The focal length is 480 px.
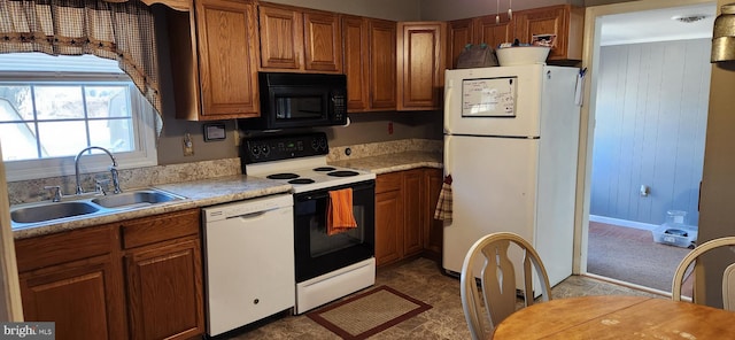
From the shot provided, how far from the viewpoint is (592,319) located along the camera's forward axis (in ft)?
4.88

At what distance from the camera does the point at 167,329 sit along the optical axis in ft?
8.26

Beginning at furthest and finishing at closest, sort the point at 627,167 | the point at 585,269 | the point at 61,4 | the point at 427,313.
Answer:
the point at 627,167 > the point at 585,269 > the point at 427,313 > the point at 61,4

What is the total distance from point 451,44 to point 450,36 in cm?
7

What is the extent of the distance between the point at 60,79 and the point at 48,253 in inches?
42.2

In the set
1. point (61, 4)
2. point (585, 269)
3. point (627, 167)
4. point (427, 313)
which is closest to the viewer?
point (61, 4)

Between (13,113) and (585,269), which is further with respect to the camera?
(585,269)

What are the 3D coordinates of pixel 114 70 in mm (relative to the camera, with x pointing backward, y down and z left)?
(-2816, -587, 1497)

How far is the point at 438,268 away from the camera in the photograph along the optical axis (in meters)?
3.91

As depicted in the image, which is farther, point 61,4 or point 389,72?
point 389,72

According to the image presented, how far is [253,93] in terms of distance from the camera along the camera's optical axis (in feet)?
10.0

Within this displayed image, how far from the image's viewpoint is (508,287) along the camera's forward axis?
1766mm

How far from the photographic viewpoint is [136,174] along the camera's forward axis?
2891 millimetres

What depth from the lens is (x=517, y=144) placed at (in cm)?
314

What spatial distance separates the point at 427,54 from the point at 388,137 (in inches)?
33.9

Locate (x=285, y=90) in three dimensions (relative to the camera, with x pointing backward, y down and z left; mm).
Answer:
(-3146, -527, 542)

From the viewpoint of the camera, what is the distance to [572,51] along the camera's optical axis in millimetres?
3404

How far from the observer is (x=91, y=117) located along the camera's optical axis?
2799 millimetres

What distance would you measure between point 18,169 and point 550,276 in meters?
3.39

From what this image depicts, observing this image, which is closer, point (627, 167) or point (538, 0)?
point (538, 0)

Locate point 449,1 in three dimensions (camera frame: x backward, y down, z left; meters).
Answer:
(-4.22, -1.49, -0.73)

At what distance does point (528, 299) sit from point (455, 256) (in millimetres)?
1808

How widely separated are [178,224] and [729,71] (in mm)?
2947
